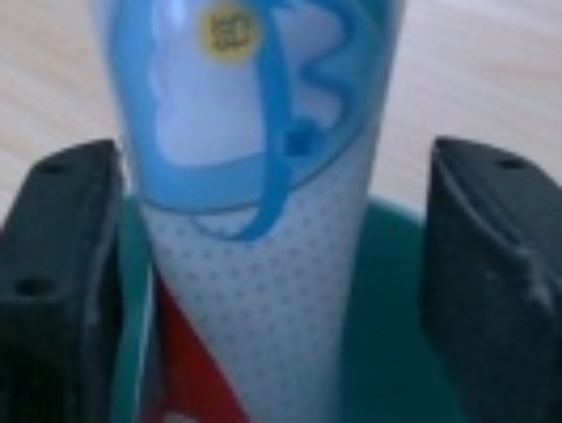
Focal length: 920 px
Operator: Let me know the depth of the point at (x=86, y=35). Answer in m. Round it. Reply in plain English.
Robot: From the lens, the point at (x=86, y=35) is about 0.32m away.
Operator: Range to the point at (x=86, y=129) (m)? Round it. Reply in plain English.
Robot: The z-distance from the camera to the point at (x=86, y=129) is 0.29m.
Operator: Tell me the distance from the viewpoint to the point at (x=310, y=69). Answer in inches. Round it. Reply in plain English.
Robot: The depth of the point at (x=310, y=69) is 3in.
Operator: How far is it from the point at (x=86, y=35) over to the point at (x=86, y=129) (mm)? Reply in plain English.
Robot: distance from the point at (x=86, y=35) to the point at (x=86, y=129) is roughly 50mm
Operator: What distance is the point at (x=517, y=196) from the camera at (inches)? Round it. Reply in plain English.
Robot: From the lens, the point at (x=517, y=196) is about 4in away.
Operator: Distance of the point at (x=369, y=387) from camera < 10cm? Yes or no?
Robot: No.
